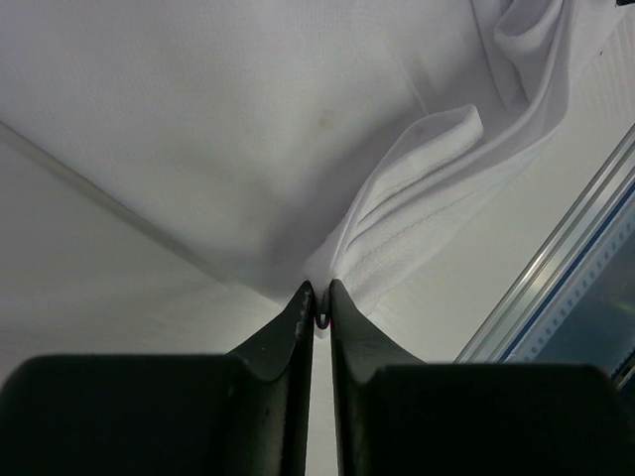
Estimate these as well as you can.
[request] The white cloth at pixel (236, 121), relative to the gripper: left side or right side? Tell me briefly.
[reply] Left.
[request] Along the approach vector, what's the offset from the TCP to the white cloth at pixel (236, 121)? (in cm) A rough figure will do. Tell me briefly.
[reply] 3 centimetres.
